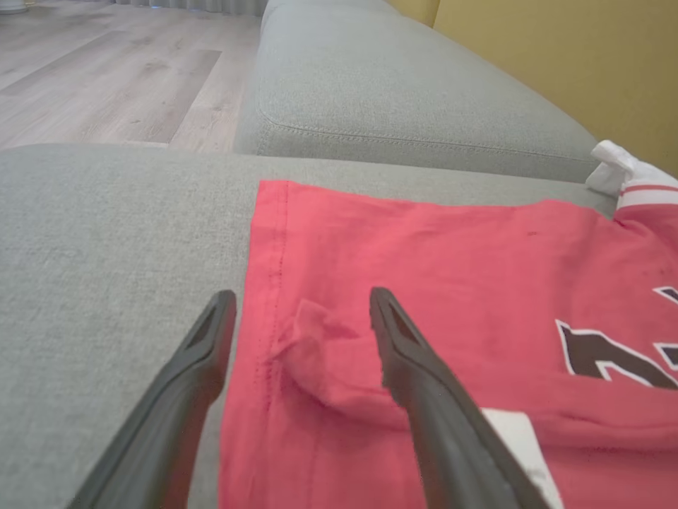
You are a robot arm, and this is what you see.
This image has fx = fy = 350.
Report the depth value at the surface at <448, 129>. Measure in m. Approximately 0.481 m.
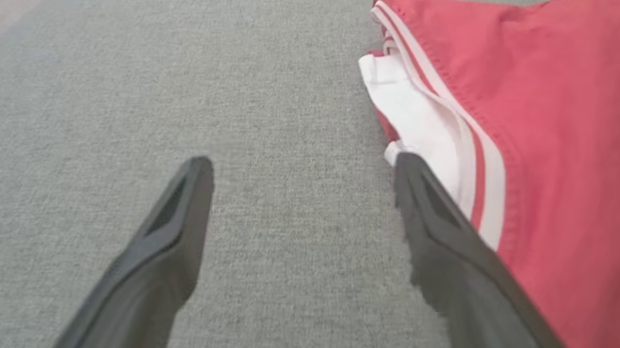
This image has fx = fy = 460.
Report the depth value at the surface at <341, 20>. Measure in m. Approximately 0.286 m.
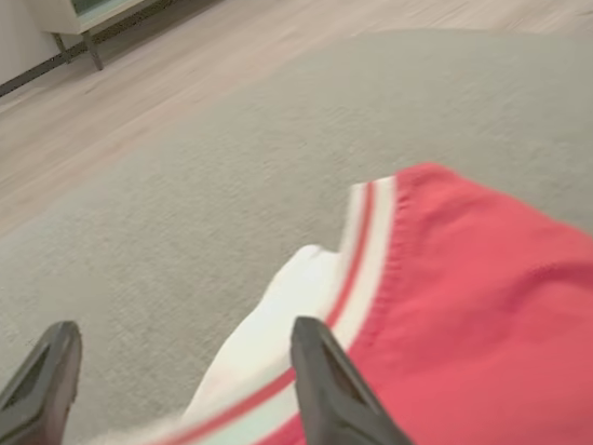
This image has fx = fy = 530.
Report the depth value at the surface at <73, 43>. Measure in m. Approximately 2.164 m.
